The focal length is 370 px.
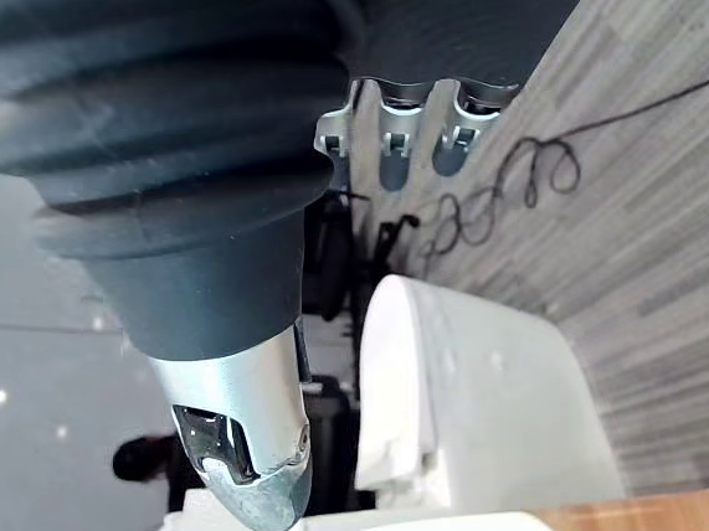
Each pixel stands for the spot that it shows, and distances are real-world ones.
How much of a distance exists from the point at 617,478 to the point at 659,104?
2.290 ft

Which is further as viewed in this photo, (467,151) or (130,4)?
(467,151)

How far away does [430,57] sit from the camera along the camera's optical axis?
0.078 metres

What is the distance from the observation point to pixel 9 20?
0.035 meters

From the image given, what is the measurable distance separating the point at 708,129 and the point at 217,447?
863mm

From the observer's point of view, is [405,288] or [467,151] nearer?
[467,151]

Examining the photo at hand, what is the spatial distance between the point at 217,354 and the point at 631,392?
34.88 inches

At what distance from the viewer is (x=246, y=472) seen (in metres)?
0.076

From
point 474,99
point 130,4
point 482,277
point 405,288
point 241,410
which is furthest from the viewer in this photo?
point 482,277

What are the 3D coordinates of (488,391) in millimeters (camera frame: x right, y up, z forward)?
(247, -232, 689)

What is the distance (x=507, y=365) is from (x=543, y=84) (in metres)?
0.769

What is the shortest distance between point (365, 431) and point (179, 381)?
2.950 ft

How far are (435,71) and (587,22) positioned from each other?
1092 millimetres

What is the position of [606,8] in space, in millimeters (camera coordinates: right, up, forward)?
(548, 559, 844)

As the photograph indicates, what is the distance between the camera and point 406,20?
2.56 inches

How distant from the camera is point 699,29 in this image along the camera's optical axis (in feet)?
2.131

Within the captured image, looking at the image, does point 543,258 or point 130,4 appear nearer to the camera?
point 130,4

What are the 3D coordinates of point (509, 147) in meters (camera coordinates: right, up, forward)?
(0.470, 0.359, 1.167)

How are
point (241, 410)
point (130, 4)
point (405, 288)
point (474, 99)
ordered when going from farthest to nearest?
point (405, 288), point (474, 99), point (241, 410), point (130, 4)

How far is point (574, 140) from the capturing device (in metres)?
0.905

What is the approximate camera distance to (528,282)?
3.360 ft

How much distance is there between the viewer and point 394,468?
0.677m

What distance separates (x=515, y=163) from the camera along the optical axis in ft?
3.702
